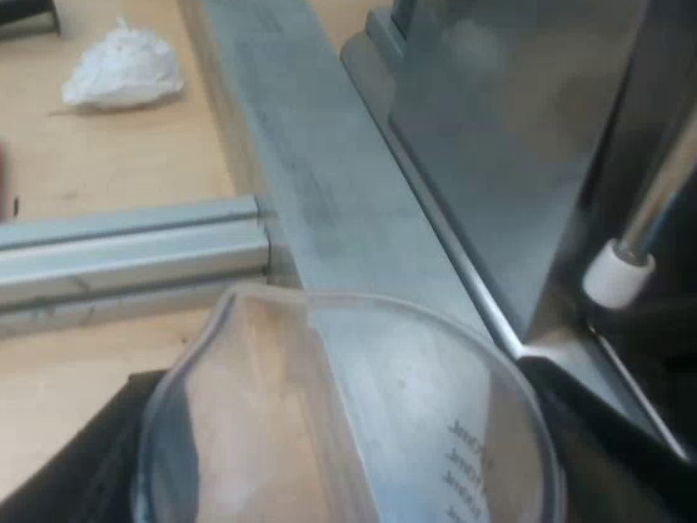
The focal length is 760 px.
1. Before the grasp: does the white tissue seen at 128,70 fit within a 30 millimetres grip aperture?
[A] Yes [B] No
[B]
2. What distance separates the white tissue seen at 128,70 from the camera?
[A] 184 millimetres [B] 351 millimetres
[B]
